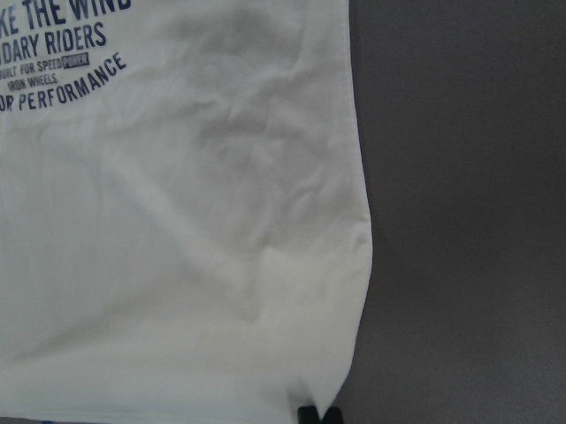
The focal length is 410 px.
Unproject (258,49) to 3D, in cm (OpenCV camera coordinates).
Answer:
(-1.3, -8.4, 21.2)

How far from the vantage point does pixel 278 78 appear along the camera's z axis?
0.21 metres

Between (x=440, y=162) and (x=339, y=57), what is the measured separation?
0.237 ft

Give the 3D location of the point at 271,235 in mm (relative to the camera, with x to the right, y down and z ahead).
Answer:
(-7, 14, 225)

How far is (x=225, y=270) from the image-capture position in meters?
0.23

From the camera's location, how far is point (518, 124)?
0.19 m

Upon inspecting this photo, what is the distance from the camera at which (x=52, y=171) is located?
0.26 m

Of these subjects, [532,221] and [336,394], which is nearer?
[532,221]

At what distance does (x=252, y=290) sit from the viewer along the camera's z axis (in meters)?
0.23

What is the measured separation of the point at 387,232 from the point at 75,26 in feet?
0.70

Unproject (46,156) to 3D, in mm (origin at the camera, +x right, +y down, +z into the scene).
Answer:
(-149, -34, 256)

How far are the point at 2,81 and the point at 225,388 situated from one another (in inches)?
9.27

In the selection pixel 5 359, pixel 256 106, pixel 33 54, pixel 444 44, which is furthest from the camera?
pixel 5 359

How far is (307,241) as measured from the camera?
0.22 meters

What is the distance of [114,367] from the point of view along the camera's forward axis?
25.9 centimetres

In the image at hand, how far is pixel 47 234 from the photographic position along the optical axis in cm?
26.4

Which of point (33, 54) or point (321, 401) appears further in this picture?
point (33, 54)

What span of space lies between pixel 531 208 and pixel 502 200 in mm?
13

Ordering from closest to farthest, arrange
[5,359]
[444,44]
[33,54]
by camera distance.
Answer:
1. [444,44]
2. [33,54]
3. [5,359]

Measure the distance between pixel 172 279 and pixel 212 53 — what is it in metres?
0.13

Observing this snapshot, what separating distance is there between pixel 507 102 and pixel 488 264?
3.04 inches

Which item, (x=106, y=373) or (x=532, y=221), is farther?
(x=106, y=373)

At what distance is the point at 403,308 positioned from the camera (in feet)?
0.70
